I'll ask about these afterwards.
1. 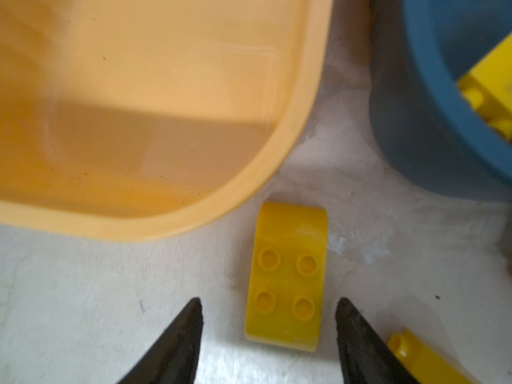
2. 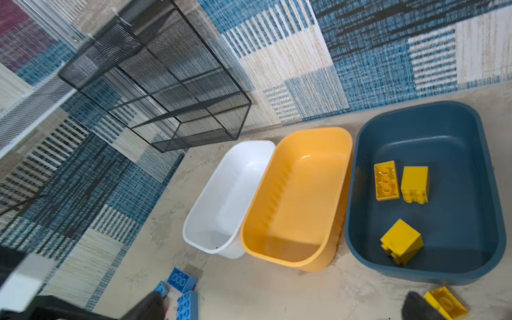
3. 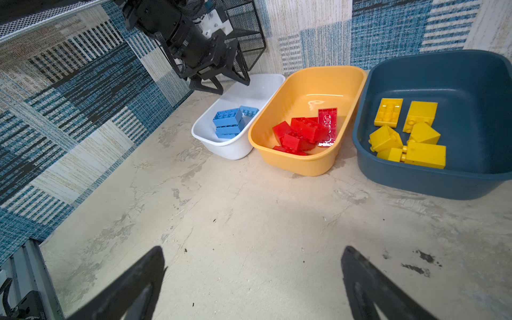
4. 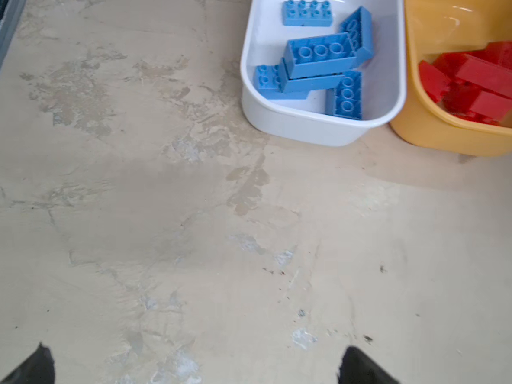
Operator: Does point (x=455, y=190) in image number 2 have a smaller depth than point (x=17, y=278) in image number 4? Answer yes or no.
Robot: no
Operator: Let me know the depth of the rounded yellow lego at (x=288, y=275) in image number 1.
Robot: roughly 0.097 metres
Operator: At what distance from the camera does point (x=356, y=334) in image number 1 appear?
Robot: roughly 0.074 metres
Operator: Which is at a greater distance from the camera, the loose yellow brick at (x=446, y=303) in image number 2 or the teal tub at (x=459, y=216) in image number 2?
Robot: the teal tub
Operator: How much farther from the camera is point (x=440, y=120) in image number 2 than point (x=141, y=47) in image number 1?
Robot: 0.214 metres
